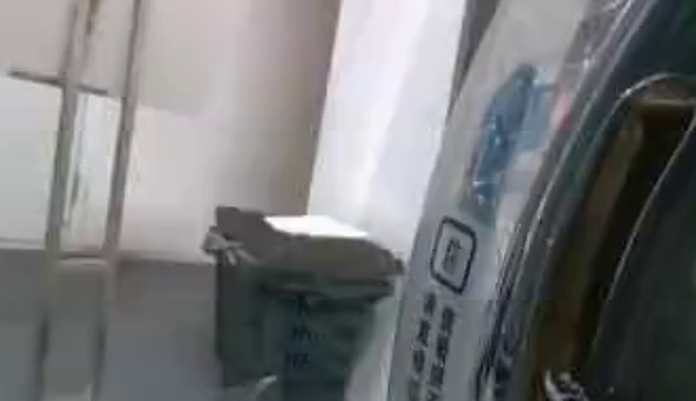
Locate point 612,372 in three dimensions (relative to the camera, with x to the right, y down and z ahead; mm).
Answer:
(88, 57, 225)

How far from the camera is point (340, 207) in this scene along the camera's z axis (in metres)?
2.02

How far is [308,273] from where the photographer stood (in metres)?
1.63

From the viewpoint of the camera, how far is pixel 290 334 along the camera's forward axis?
1.65m

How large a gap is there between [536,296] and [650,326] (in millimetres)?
47

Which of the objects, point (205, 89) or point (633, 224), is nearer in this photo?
point (633, 224)

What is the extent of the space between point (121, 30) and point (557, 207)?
1197mm

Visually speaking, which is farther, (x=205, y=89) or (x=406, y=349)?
(x=205, y=89)

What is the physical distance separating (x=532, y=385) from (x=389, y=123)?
5.182ft

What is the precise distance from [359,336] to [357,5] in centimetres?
87.6

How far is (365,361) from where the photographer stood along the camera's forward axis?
1.78m

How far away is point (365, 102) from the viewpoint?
6.163 ft

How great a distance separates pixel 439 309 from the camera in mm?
230

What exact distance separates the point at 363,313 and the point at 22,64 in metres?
0.93

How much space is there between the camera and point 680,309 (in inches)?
8.82

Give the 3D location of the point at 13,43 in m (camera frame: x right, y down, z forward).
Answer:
(-0.548, -0.257, 1.184)

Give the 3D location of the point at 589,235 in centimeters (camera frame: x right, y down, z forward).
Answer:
(7.4, 1.1, 21.0)

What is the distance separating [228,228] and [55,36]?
0.74 m

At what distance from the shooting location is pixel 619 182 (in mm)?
208

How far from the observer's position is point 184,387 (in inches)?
71.50
